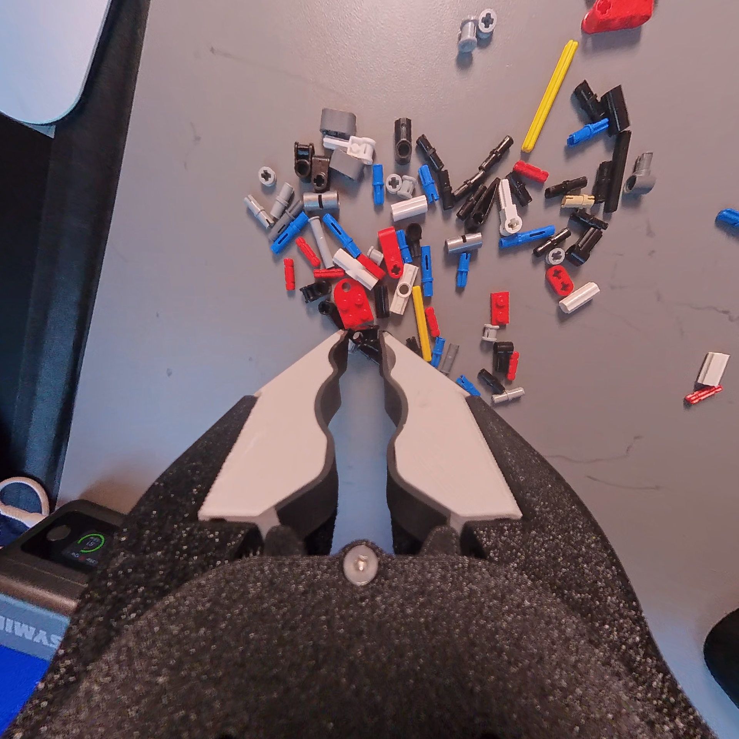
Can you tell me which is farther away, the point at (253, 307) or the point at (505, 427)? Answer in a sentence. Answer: The point at (253, 307) is further.
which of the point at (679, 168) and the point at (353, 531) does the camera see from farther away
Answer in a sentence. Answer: The point at (353, 531) sits farther back.
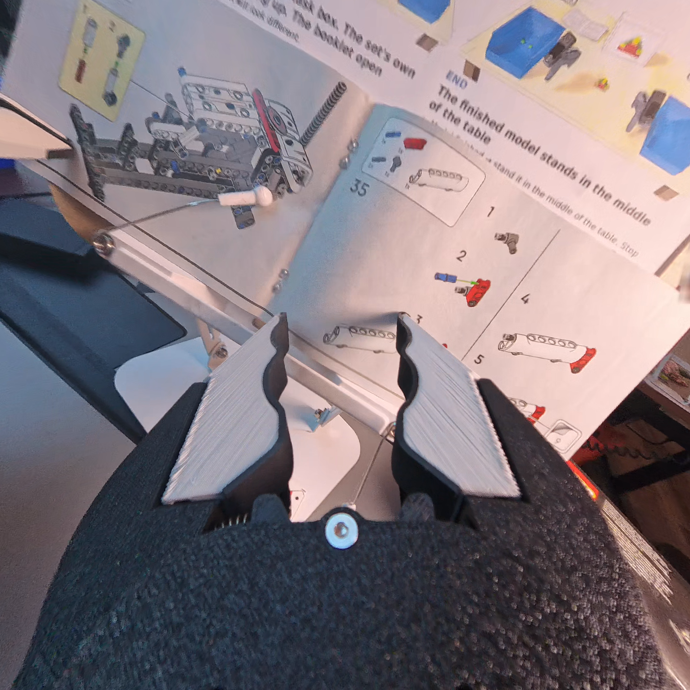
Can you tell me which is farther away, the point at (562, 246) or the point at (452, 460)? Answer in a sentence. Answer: The point at (562, 246) is further.
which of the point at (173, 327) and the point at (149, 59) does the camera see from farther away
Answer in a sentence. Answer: The point at (173, 327) sits farther back.
